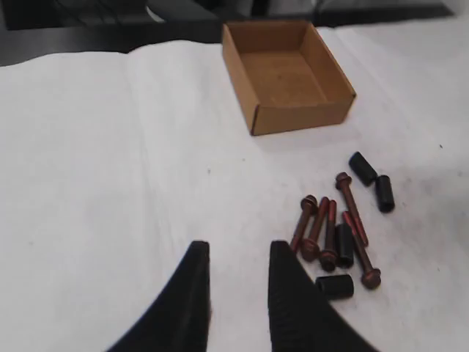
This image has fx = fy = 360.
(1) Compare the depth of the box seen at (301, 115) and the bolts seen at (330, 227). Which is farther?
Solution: box
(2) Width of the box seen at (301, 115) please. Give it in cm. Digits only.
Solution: 13.9
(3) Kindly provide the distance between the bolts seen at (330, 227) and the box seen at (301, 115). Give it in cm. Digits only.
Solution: 13.9
